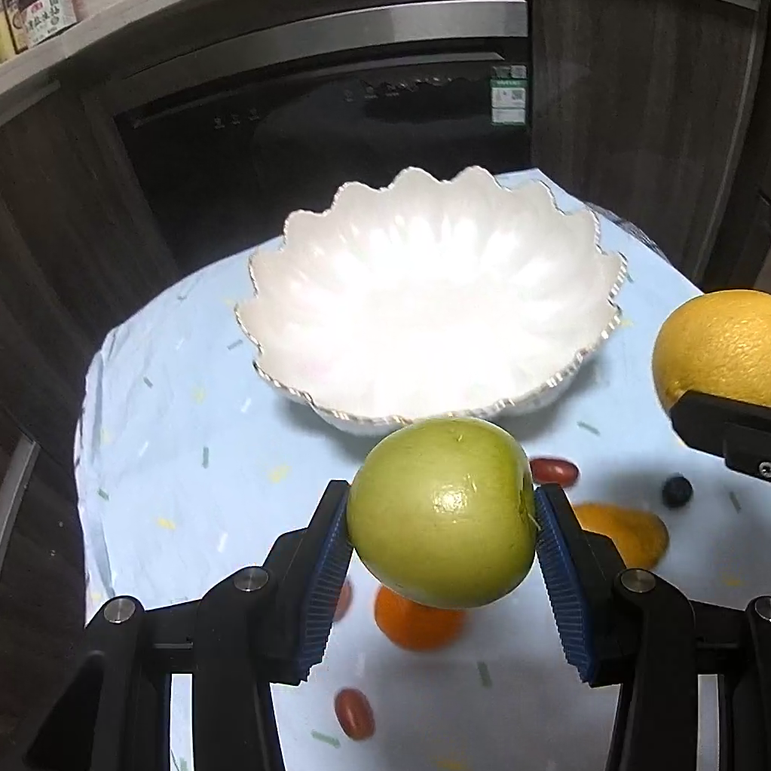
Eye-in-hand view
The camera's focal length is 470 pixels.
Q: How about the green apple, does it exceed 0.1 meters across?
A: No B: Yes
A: A
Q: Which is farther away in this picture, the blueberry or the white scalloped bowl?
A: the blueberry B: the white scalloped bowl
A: B
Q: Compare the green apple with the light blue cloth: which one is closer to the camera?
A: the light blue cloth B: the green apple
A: B
